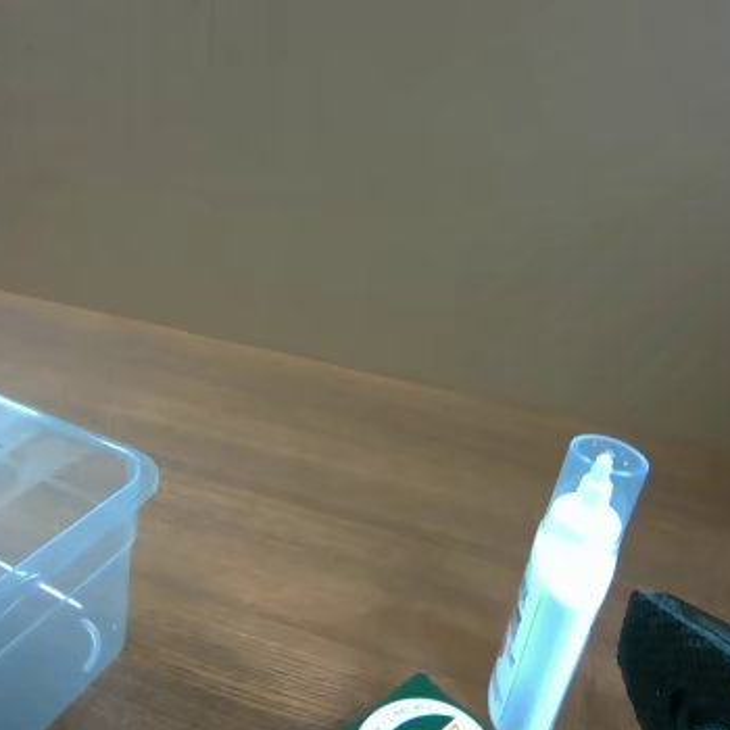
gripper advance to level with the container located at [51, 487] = 22.0 centimetres
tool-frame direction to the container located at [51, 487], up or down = Down
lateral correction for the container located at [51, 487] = Left
